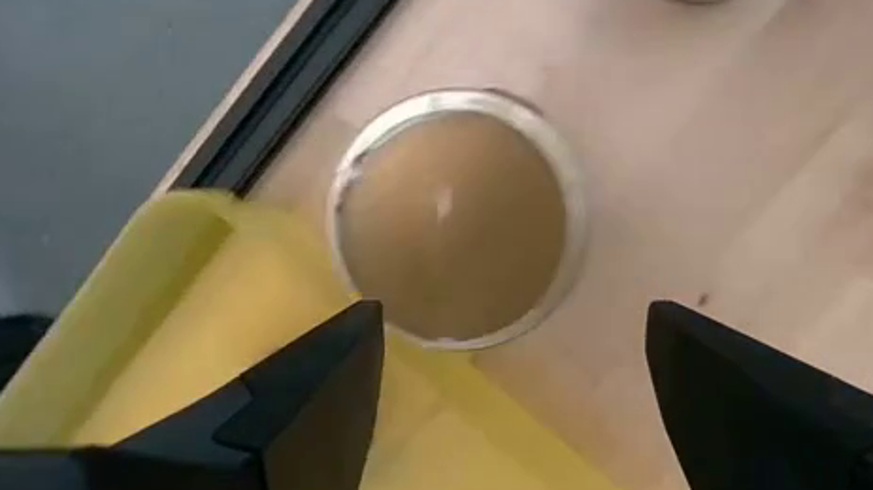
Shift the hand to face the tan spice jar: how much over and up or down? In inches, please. Move 0.4 inches to the left and 0.5 inches up.
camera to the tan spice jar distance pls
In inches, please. Around 5.2 inches.
